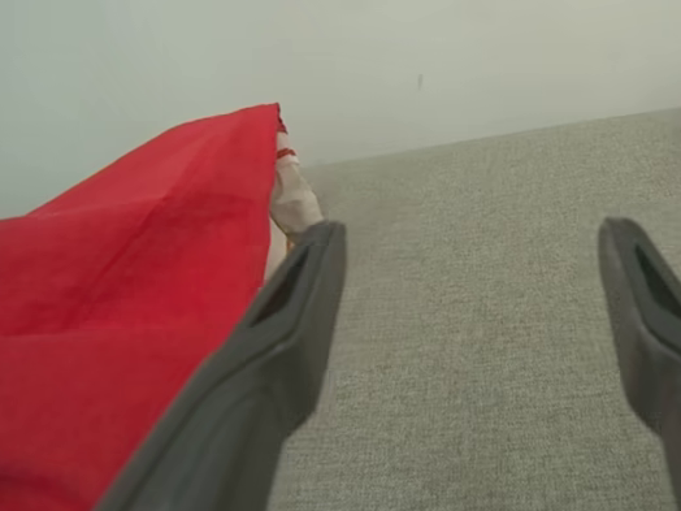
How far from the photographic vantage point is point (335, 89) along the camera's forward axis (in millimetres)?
558

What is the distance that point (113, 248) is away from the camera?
26.0 centimetres

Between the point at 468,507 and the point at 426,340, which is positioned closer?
the point at 468,507

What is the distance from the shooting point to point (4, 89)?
0.639 m

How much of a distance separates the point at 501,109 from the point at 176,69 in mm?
285

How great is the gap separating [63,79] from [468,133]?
364 mm

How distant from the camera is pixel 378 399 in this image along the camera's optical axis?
0.235 metres

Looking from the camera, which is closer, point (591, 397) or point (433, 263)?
point (591, 397)

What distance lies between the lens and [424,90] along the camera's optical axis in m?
0.539

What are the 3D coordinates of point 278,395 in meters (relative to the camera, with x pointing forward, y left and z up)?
(0.085, 0.007, -0.017)

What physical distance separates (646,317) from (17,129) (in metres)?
0.684

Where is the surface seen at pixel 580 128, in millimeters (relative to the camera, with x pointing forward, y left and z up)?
(370, -147, 77)

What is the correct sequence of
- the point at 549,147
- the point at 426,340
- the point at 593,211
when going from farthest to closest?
1. the point at 549,147
2. the point at 593,211
3. the point at 426,340

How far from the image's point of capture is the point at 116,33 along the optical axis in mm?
579

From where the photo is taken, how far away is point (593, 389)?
20.6cm

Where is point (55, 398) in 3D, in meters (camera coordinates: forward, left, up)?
(0.218, 0.082, -0.041)

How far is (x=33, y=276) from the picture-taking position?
24.9cm

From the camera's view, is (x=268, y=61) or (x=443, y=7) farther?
(x=268, y=61)

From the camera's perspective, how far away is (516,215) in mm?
301

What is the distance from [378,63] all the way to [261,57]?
10.1 cm

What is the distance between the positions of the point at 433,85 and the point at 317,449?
14.92 inches

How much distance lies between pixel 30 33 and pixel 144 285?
0.440 m

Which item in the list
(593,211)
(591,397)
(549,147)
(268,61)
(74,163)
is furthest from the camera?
(74,163)
